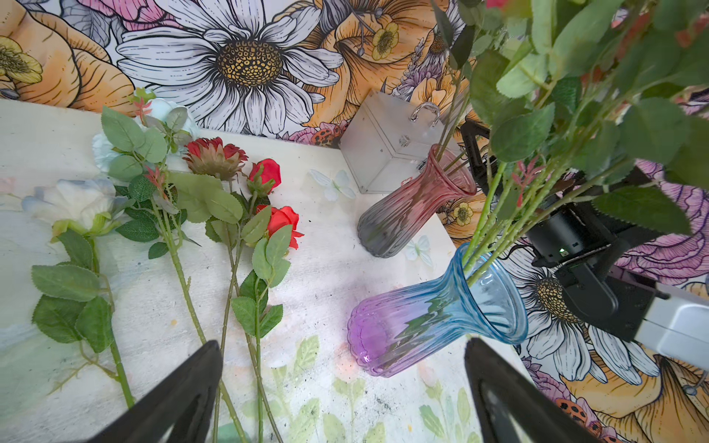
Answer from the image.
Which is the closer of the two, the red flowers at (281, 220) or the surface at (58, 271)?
The surface at (58, 271)
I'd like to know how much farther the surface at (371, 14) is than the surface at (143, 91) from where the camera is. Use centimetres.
Approx. 6.4 centimeters
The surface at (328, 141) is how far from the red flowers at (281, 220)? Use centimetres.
Approx. 34.5 centimeters
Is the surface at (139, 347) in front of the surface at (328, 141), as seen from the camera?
Yes
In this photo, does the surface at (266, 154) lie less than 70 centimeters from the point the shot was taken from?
Yes
